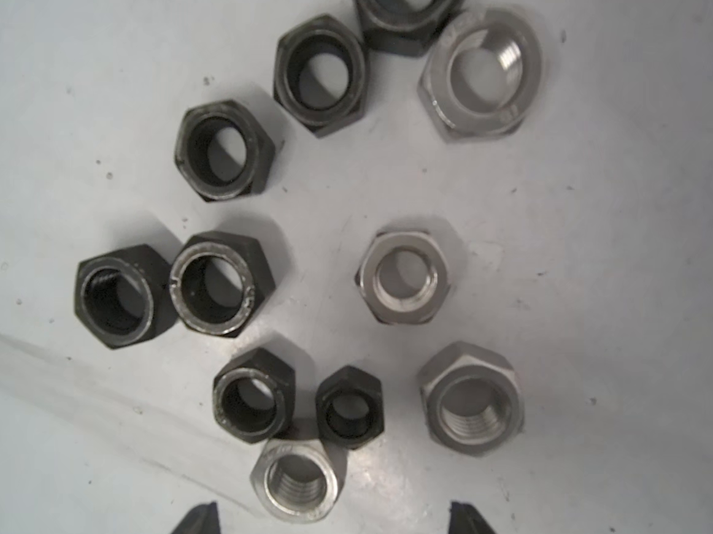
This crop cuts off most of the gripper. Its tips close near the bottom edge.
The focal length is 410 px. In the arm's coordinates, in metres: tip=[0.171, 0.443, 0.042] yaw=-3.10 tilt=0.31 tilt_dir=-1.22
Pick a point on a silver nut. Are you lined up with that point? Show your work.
Silver nut: pixel (473, 403)
Spot straight below the gripper: (344, 489)
Error right in the image: about 0.034 m
Error up in the image: about 0.020 m
Image right, in the arm's axes = (cos(yaw), sin(yaw)) = (cos(-3.10), sin(-3.10)) = (-0.999, -0.042)
Image up, in the arm's axes = (-sin(yaw), cos(yaw)) = (0.042, -0.999)
Move = error right * image right + error up * image up = 0.034 * (-0.999, -0.042) + 0.020 * (0.042, -0.999) = (-0.033, -0.021) m
Target = tip + move = (0.171, 0.443) + (-0.033, -0.021) = (0.138, 0.422) m
Distance to move = sqrt((-0.033)^2 + (-0.021)^2) = 0.039 m
Lined up (within 0.02 m)? 0.039 >= 0.02, so no
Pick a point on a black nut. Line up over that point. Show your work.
Black nut: pixel (399, 30)
Spot straight below the gripper: (344, 489)
Error right in the image: about 0.011 m
Error up in the image: about 0.102 m
Image right, in the arm's axes = (cos(yaw), sin(yaw)) = (cos(-3.10), sin(-3.10)) = (-0.999, -0.042)
Image up, in the arm's axes = (-sin(yaw), cos(yaw)) = (0.042, -0.999)
Move = error right * image right + error up * image up = 0.011 * (-0.999, -0.042) + 0.102 * (0.042, -0.999) = (-0.007, -0.102) m
Target = tip + move = (0.171, 0.443) + (-0.007, -0.102) = (0.164, 0.341) m
Distance to move = sqrt((-0.007)^2 + (-0.102)^2) = 0.102 m
Lined up already (within 0.02 m)? 0.102 >= 0.02, so no
